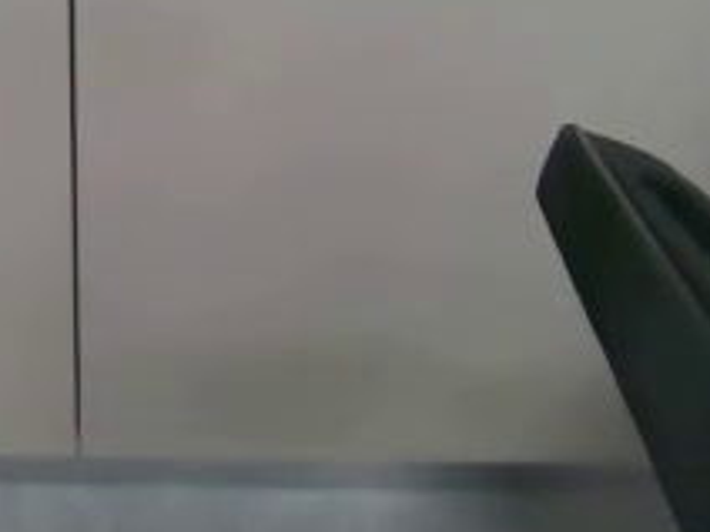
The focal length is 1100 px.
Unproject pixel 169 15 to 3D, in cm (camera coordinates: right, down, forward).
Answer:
(-8.5, -11.6, 49.4)

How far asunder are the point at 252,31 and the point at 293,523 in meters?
0.46

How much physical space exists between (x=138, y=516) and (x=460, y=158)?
40.3 cm

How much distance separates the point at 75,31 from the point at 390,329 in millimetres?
283

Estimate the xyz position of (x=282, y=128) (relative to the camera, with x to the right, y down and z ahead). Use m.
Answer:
(-0.038, -0.070, 0.556)

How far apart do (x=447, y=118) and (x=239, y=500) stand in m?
0.41

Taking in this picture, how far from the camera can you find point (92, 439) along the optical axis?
714 millimetres

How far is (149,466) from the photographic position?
0.84m

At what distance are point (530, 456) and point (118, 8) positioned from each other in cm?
45.7

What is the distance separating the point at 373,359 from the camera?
27.60 inches

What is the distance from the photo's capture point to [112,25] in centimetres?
49.2

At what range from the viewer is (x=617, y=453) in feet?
2.67

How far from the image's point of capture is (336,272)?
0.64 meters

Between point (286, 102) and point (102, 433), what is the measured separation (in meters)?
0.29

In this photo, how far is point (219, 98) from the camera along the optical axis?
0.53m

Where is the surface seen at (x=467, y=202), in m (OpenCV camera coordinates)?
(0.055, -0.035, 0.616)

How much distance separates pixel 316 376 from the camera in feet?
2.31

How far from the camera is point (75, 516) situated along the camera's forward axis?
812 mm
